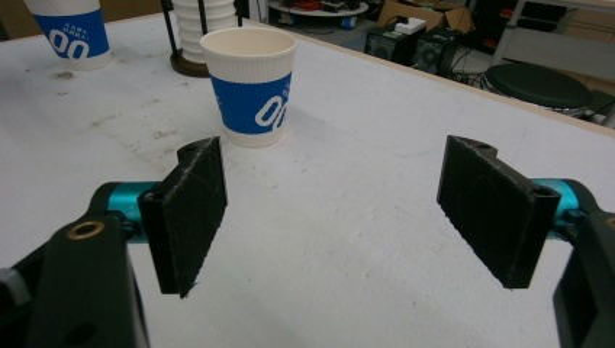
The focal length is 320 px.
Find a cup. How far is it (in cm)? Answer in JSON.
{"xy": [258, 45], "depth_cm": 29.5}
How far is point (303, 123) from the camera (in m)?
0.339
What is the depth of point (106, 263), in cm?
5.8
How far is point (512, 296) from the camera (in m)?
0.197
